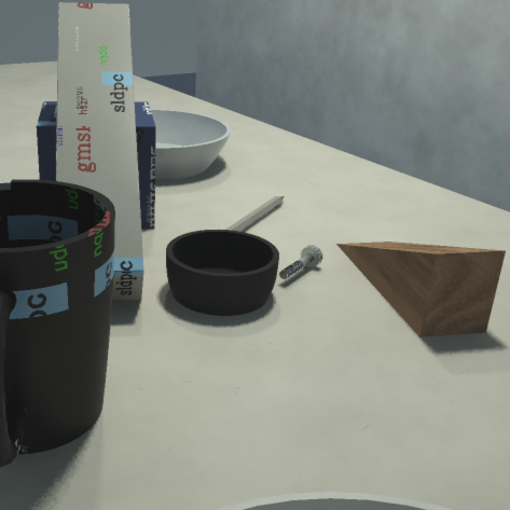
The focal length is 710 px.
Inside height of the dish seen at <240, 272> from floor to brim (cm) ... 2.4
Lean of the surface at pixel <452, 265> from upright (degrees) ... 0
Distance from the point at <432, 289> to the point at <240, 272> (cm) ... 12.1
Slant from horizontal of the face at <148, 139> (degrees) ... 90
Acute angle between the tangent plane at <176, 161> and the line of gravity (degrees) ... 28
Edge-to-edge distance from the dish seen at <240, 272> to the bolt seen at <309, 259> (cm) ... 0.7
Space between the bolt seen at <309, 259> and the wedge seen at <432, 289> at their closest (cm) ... 2.4
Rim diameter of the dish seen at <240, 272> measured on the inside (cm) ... 6.0
